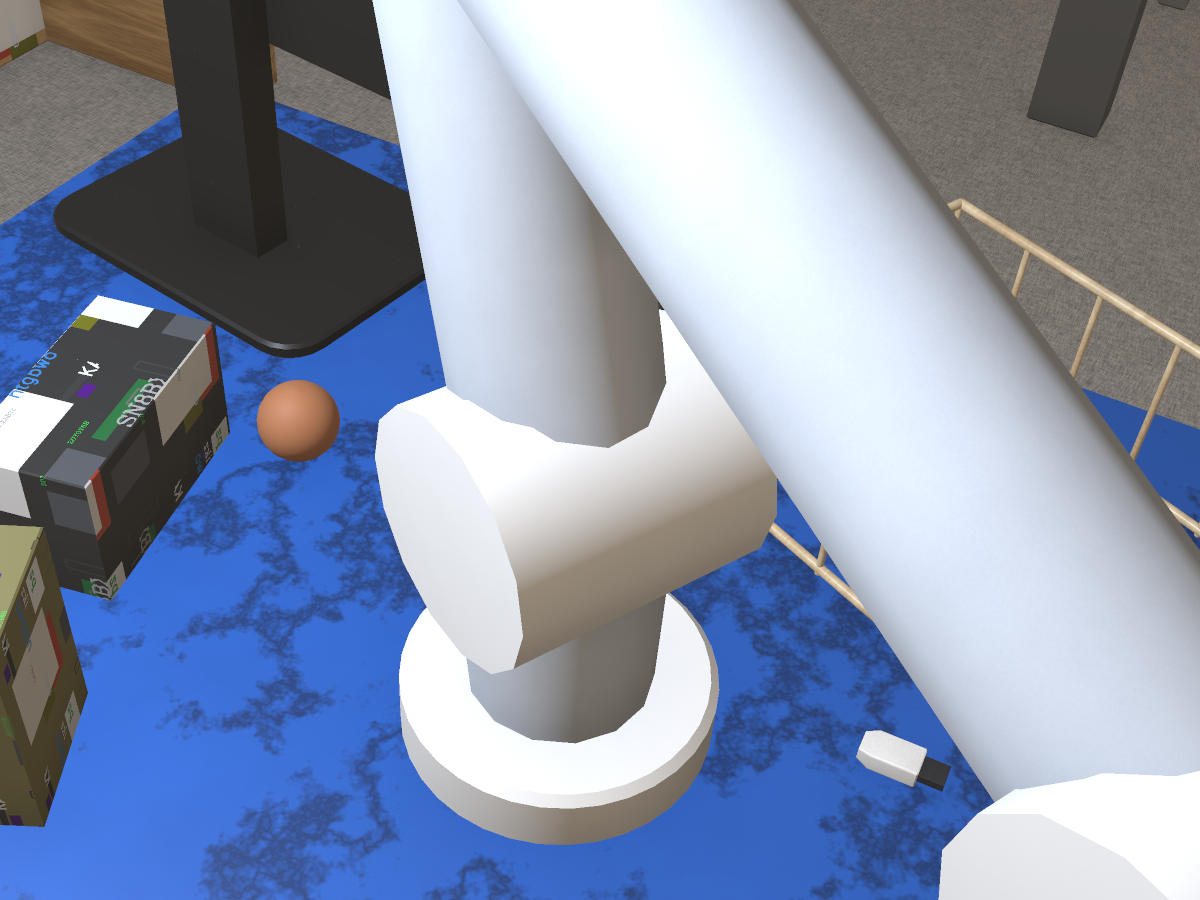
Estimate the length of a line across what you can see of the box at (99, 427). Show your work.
Actual size: about 9.8 cm
Edges: (26, 376), (188, 491)
Size in pixels = sqrt((188 - 26)^2 + (491 - 376)^2) = 199 px
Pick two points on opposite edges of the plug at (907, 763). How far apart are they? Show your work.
Actual size: about 4.0 cm
Edges: (860, 744), (946, 779)
Size in pixels = sqrt((946 - 860)^2 + (779 - 744)^2) = 93 px
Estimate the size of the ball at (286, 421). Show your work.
Actual size: about 4.1 cm
Edges: (257, 421), (339, 421)
Size in pixels = 339 - 257 = 82 px
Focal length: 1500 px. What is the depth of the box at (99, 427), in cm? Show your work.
Depth = focal length * actual size / size in pixels = 1500 * 9.8 / 199 = 73.9 cm
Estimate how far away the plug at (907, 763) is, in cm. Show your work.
Depth = focal length * actual size / size in pixels = 1500 * 4.0 / 93 = 64.5 cm
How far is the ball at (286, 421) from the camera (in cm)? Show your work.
Depth = focal length * actual size / size in pixels = 1500 * 4.1 / 82 = 75.0 cm
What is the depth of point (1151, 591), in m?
0.369
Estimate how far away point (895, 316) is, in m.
0.385
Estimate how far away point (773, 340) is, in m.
0.395
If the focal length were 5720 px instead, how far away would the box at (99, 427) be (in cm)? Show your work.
Depth = focal length * actual size / size in pixels = 5720 * 9.8 / 199 = 281.7 cm
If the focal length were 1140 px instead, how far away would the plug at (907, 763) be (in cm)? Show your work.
Depth = focal length * actual size / size in pixels = 1140 * 4.0 / 93 = 49.0 cm
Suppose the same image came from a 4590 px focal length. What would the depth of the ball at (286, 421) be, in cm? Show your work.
Depth = focal length * actual size / size in pixels = 4590 * 4.1 / 82 = 229.5 cm
